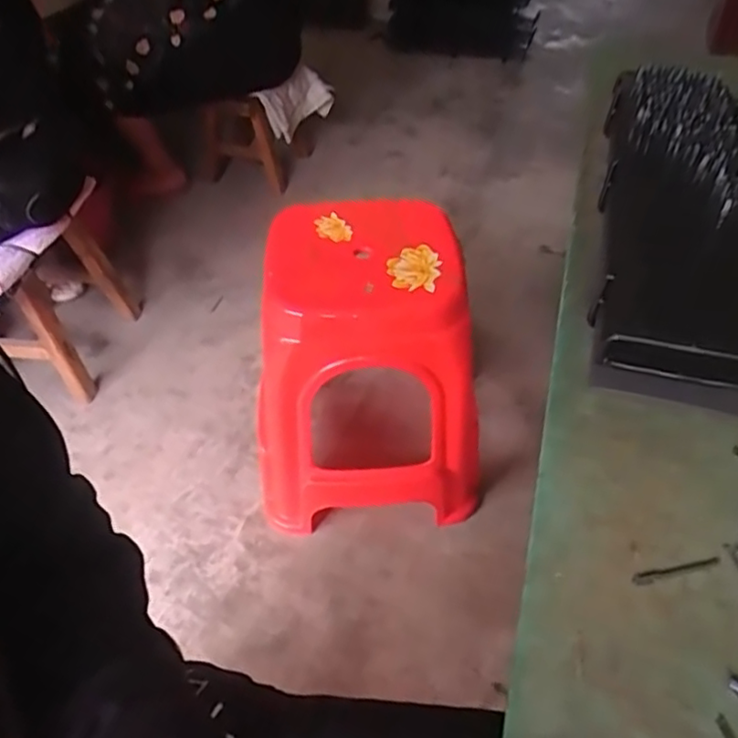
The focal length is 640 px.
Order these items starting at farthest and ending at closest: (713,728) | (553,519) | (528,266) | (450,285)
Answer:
(528,266) → (450,285) → (553,519) → (713,728)

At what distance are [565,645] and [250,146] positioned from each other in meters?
1.981

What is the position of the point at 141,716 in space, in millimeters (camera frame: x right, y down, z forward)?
(-98, 149, 274)

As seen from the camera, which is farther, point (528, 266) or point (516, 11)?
point (516, 11)

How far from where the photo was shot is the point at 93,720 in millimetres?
265

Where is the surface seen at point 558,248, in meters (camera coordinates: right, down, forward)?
(0.507, -0.321, 1.702)

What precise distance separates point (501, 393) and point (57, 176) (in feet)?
3.331

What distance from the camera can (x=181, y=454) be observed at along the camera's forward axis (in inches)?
51.64

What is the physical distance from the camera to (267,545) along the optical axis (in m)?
1.158

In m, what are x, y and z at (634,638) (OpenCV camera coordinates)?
(0.179, 0.182, 0.429)

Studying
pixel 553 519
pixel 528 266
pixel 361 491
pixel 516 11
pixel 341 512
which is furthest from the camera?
pixel 516 11

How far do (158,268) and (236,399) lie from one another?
1.924 feet

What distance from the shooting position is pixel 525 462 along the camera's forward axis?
1.272 meters

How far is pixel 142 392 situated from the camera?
1.458 meters

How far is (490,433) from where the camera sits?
4.633 feet

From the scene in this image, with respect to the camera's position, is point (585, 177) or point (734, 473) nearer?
point (734, 473)

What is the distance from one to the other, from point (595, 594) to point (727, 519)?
13.1 centimetres

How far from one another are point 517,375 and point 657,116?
72.0cm

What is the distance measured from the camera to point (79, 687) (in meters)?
0.269

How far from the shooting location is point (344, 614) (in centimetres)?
106.3

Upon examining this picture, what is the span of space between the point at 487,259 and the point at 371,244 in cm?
76.8

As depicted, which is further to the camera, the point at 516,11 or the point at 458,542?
the point at 516,11

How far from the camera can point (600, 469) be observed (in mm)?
527
